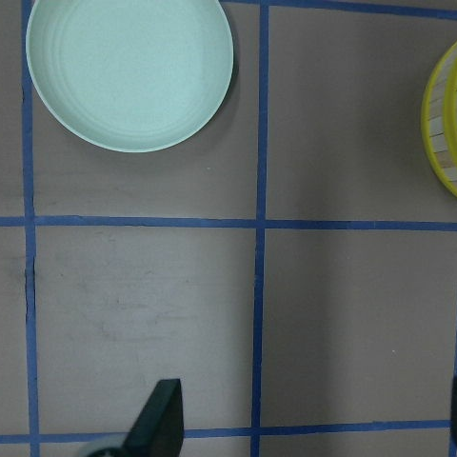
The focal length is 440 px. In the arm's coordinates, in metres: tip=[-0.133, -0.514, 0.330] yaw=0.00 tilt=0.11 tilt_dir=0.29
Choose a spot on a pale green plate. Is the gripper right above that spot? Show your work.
Pale green plate: at (131, 73)
Spot straight below the gripper: (260, 259)
Offset right in the picture ≈ -0.132 m
Offset up in the picture ≈ 0.198 m
Picture right, in the arm's axes = (cos(yaw), sin(yaw)) = (cos(0.00), sin(0.00)) = (1.000, 0.000)
Picture up, in the arm's axes = (-sin(yaw), cos(yaw)) = (0.000, 1.000)
Move = offset right × picture right + offset up × picture up = -0.132 × (1.000, 0.000) + 0.198 × (0.000, 1.000) = (-0.132, 0.198) m
Target = tip + move = (-0.133, -0.514) + (-0.132, 0.198) = (-0.265, -0.316) m
Distance to move = √((-0.132)² + 0.198²) = 0.238 m
Lined up (within 0.02 m)? 0.238 ≥ 0.02, so no
